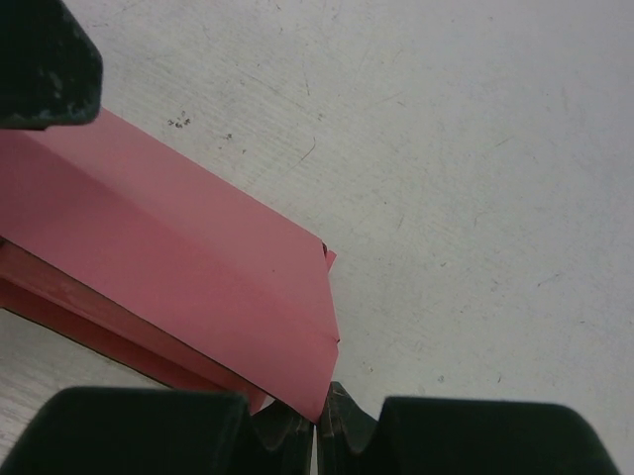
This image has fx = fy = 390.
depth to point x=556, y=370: 23 cm.
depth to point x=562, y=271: 25 cm.
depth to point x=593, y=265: 26 cm.
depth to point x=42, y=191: 9 cm.
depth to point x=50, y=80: 6 cm.
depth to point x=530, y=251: 25 cm.
